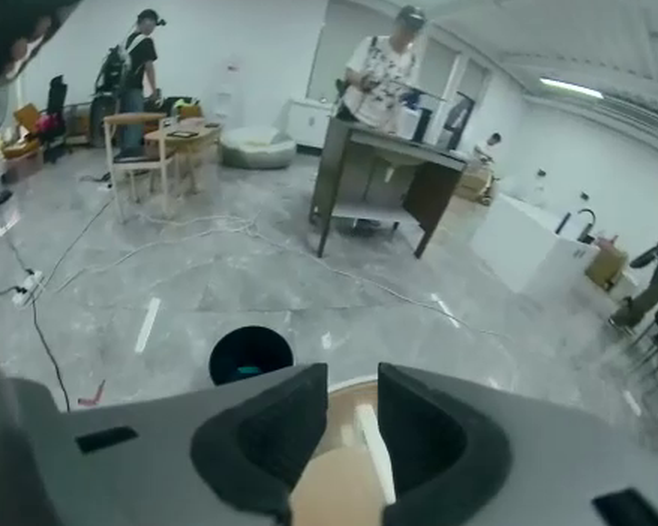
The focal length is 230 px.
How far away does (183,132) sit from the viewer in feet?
4.883

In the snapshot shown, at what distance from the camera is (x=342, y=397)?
1.150 ft

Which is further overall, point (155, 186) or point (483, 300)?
point (155, 186)

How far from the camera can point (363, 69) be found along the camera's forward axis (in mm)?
1103

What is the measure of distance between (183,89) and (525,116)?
6537 mm

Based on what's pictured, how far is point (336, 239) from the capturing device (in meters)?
1.542

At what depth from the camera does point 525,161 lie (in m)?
3.491

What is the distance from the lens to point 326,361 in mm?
836

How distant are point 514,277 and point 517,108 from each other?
4.678 meters

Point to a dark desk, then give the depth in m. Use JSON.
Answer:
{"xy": [378, 182], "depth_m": 1.542}

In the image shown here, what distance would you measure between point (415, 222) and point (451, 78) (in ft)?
12.509

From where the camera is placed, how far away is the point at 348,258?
4.550 ft

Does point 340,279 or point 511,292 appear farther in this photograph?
point 511,292

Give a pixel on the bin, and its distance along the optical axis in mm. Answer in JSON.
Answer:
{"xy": [249, 357], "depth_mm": 685}

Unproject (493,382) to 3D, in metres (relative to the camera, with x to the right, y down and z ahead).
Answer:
(0.751, 0.569, 0.822)

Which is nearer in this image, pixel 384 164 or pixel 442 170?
pixel 442 170

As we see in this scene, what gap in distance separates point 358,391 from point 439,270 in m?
1.348

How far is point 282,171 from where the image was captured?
2.458 m

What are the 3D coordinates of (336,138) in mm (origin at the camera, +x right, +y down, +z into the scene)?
(31, -641, 1071)
